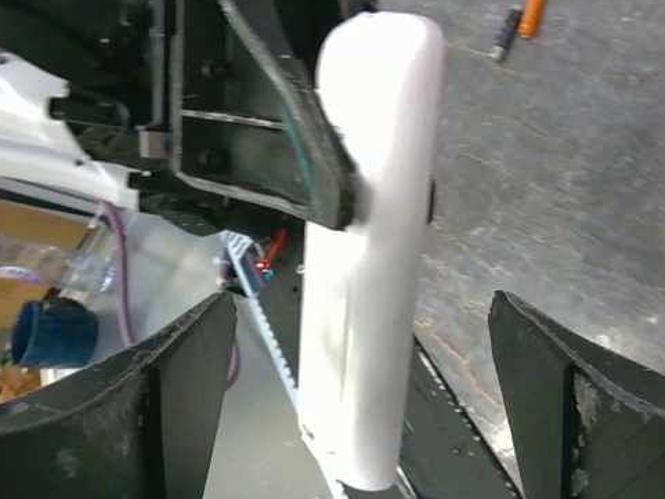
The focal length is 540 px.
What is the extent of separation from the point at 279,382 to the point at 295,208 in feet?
1.163

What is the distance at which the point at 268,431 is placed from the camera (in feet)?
1.559

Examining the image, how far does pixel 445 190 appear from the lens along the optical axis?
1.309 ft

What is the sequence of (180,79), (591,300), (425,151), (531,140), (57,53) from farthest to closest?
(531,140)
(591,300)
(57,53)
(180,79)
(425,151)

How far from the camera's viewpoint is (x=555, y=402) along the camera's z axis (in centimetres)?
9.7

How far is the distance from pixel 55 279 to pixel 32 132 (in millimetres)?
482

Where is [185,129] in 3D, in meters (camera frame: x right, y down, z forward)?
(-0.049, -0.041, 0.184)

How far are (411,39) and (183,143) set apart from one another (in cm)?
9.1

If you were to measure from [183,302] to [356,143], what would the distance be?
1.741 feet

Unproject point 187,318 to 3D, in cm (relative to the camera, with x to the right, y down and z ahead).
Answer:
(-3.3, 1.6, 12.5)

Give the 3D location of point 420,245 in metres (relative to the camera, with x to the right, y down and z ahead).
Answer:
(0.024, -0.001, 0.145)

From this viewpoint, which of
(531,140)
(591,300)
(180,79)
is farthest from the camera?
(531,140)

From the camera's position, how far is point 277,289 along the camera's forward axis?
0.509 m

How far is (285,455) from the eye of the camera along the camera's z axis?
45.4 cm

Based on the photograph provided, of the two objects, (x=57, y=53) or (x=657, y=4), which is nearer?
(x=57, y=53)

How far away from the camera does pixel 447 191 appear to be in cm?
39.8

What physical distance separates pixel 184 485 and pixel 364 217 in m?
0.074

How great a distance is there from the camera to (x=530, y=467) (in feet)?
0.372

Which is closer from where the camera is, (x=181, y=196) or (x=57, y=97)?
(x=57, y=97)

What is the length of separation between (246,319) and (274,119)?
1.303 ft

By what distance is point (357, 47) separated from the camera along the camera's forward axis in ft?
0.450

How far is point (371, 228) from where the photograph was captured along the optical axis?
14.1 cm

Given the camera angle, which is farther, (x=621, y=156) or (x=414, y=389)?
(x=414, y=389)
